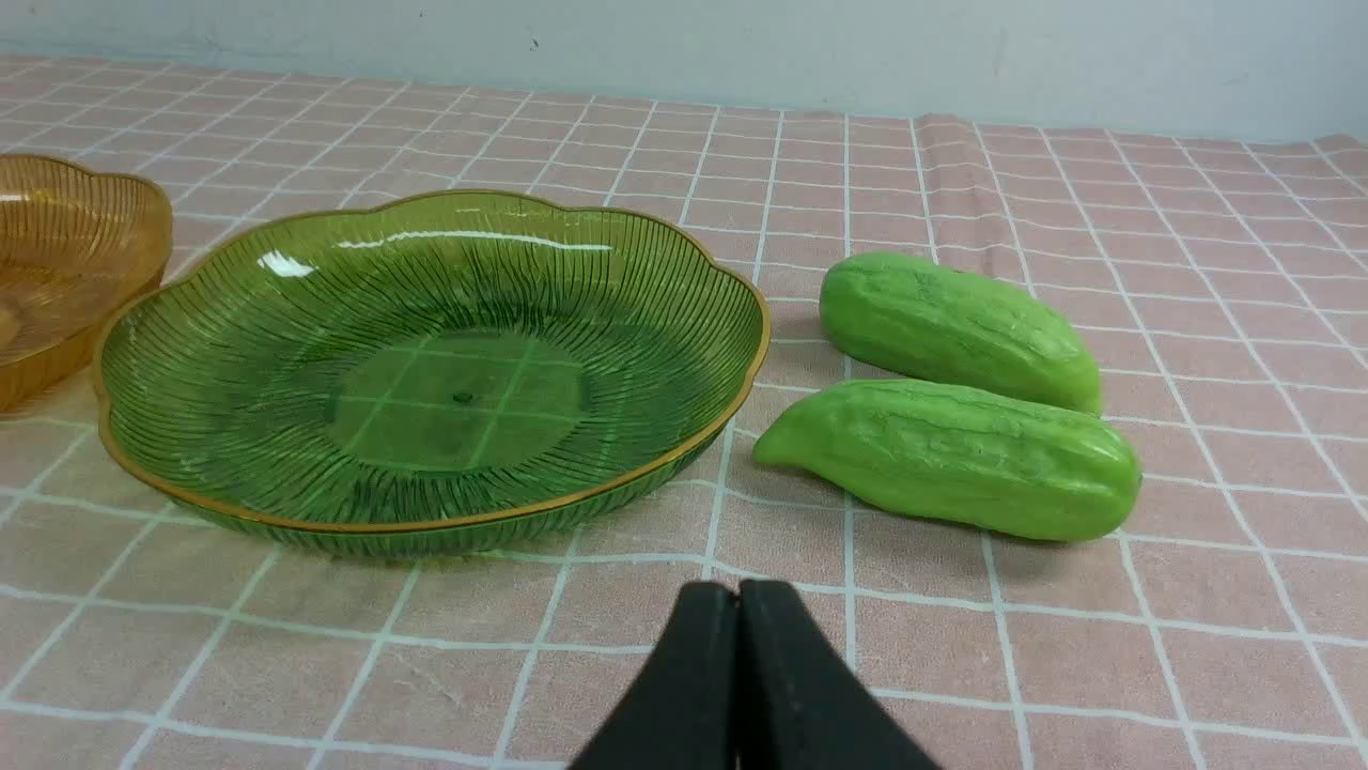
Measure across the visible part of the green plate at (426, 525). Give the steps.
Actual span ≈ 24.3 cm
Edges: (99, 423), (770, 327)
Apparent span = sqrt((770 - 99)^2 + (423 - 327)^2) = 678 px
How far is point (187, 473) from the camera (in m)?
0.349
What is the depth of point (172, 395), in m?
0.375
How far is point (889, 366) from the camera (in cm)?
43.0
